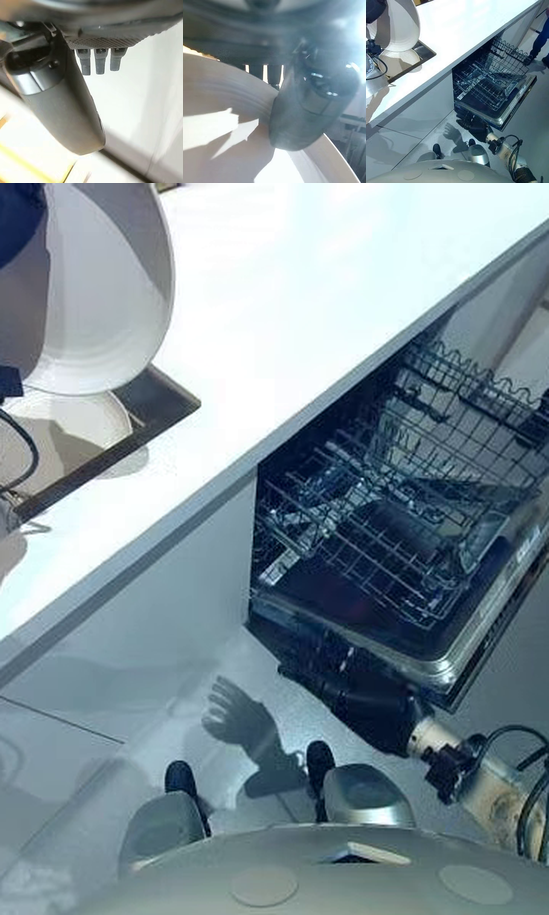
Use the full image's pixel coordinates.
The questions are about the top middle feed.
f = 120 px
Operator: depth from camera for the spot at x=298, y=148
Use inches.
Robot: 3.0 inches
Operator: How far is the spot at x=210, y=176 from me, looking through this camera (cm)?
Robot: 7.7 centimetres
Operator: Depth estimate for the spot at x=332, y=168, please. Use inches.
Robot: 3.9 inches
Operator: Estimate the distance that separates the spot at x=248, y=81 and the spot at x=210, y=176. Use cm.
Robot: 7.3 centimetres
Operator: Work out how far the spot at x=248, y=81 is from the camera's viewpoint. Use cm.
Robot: 9.5 centimetres
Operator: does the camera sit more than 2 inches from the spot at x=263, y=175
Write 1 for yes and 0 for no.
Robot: 1
